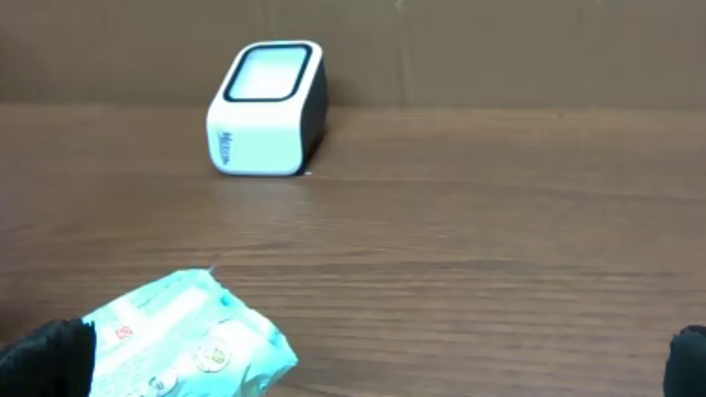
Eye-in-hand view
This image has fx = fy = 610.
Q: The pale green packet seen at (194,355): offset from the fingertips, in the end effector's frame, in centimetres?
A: left by 6.8, down by 9.3, forward by 9.2
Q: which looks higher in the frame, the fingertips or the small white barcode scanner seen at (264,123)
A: the small white barcode scanner seen at (264,123)
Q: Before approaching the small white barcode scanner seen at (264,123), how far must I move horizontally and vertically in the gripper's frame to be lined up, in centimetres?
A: left by 10.2, down by 13.5
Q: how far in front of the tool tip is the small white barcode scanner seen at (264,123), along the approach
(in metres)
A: 0.400
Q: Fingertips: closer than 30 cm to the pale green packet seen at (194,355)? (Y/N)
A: Y
